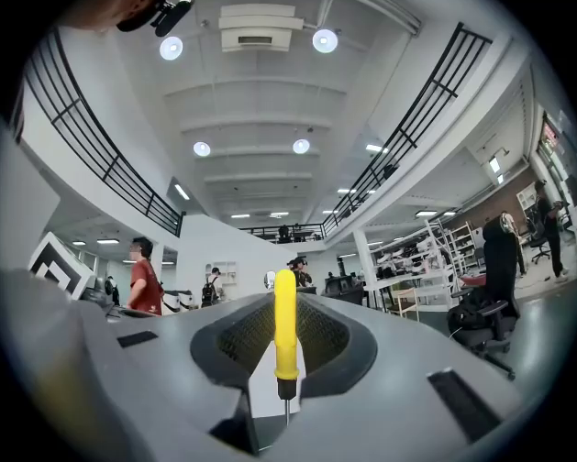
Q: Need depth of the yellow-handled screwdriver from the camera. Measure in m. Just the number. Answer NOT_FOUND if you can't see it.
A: 0.10
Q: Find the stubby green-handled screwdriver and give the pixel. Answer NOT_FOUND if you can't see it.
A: NOT_FOUND
